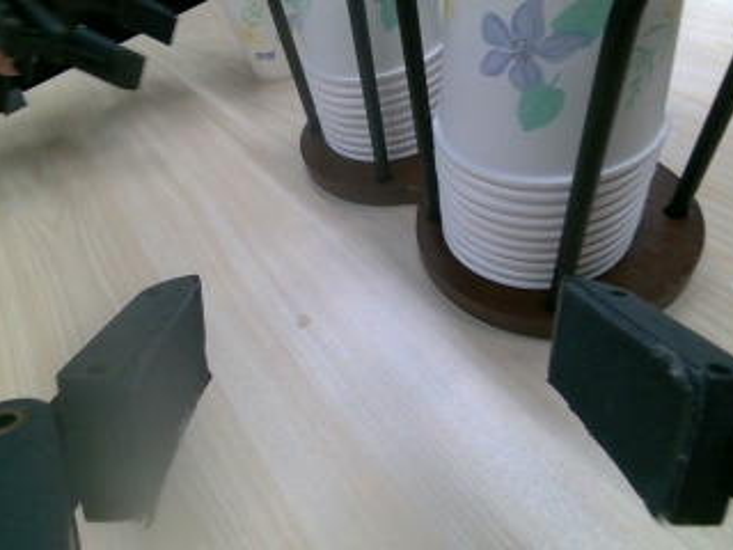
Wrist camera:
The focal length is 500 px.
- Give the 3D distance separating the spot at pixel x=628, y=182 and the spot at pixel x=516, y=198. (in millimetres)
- Roughly 33 millimetres.
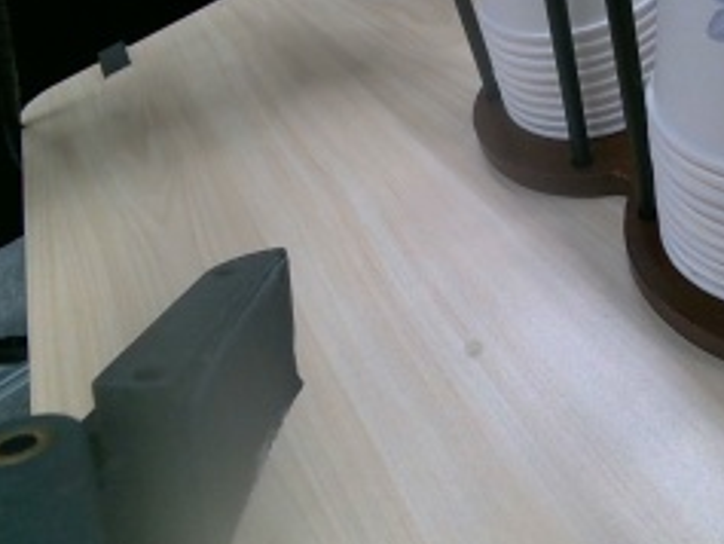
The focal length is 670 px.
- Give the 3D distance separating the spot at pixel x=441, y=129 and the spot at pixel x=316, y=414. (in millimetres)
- Roughly 144 millimetres.
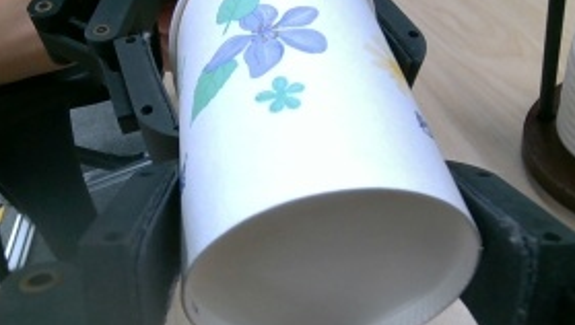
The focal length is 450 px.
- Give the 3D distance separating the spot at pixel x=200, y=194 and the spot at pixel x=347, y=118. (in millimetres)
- Roughly 27 millimetres.
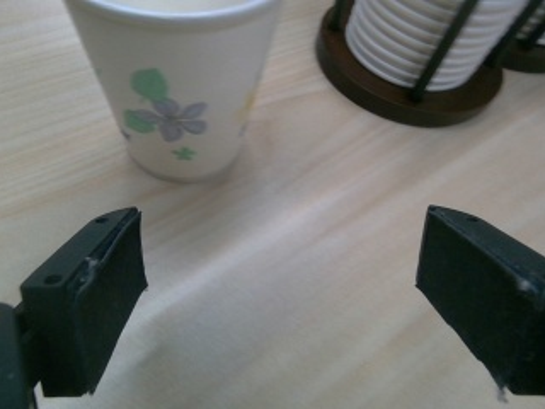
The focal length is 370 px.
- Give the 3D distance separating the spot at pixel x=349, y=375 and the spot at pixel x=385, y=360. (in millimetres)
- Roughly 14 millimetres.
